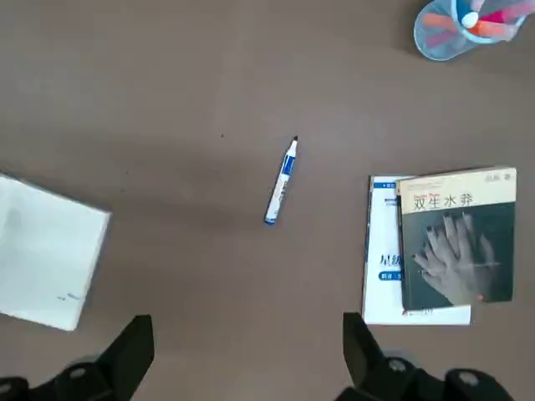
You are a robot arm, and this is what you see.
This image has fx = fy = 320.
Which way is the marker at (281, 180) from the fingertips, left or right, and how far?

1.0 in right

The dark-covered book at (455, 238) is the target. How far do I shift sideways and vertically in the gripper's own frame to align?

11.3 in right / 1.5 in down

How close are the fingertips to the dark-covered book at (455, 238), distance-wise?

17.2 in

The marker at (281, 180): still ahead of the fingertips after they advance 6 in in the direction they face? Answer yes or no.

yes

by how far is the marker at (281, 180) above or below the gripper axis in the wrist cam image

1.9 in up

